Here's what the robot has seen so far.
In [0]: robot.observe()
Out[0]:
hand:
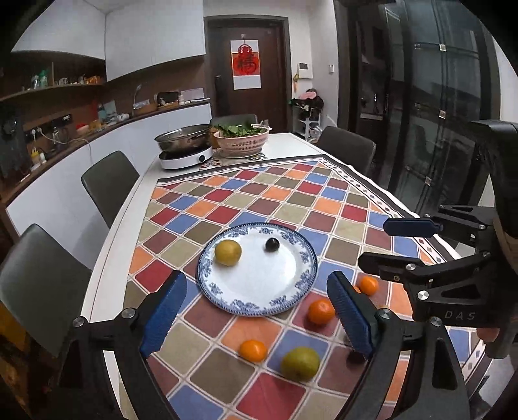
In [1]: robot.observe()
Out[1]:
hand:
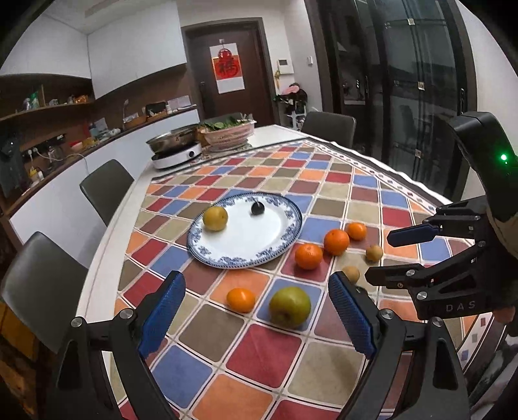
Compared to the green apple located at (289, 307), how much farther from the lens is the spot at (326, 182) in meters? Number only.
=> 0.289
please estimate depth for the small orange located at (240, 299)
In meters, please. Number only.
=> 0.227
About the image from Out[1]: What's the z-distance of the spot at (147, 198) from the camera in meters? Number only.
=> 0.592
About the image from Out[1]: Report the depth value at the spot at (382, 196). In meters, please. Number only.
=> 0.391
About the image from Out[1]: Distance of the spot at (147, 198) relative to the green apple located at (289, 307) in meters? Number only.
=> 0.591
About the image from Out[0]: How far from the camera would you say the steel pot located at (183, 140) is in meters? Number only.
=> 0.707
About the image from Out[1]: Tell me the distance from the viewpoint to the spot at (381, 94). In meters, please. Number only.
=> 1.109
